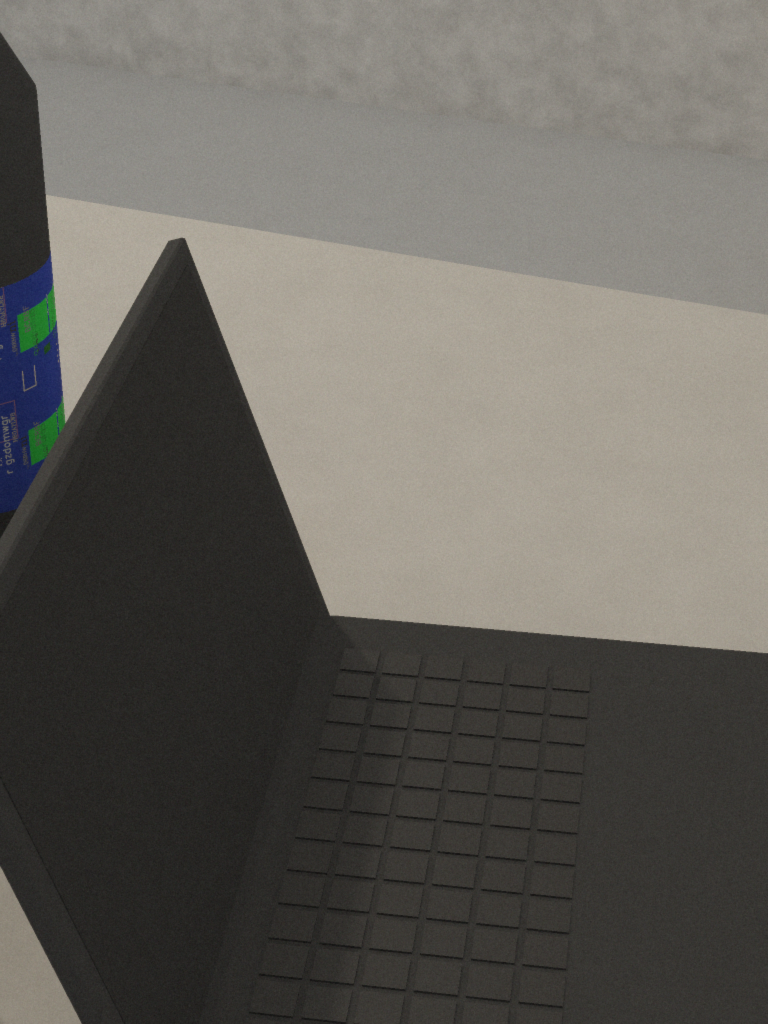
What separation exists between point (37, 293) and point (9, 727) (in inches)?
13.81

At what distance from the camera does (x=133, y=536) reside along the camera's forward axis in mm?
721

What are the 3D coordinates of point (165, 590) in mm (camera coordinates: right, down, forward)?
(-81, 29, 740)

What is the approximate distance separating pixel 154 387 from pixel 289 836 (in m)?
0.186

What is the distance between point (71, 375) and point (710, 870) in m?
0.530

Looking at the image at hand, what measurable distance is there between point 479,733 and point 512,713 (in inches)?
0.85

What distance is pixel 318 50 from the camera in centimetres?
421.2

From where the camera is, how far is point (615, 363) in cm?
116.8

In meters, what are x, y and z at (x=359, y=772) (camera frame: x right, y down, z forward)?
(-0.010, 0.108, 0.825)

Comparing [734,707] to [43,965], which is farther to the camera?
[734,707]

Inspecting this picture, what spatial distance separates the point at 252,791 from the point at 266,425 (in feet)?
1.156

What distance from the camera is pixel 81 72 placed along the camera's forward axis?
14.401 ft

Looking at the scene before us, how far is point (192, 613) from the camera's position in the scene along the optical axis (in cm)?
76.1

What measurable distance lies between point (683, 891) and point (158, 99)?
3.680 meters

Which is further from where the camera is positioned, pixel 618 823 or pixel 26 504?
pixel 618 823

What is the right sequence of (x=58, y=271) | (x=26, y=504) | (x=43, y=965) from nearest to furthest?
1. (x=26, y=504)
2. (x=43, y=965)
3. (x=58, y=271)

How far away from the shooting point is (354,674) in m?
0.883

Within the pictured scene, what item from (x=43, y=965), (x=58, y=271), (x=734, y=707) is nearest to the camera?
(x=43, y=965)

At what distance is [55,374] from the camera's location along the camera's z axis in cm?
94.2

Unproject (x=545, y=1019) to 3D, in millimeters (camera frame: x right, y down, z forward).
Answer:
(58, 181, 708)

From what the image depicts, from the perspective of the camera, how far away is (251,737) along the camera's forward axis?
797 millimetres

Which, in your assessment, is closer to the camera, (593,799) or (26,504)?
(26,504)

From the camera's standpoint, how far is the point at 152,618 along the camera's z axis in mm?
723
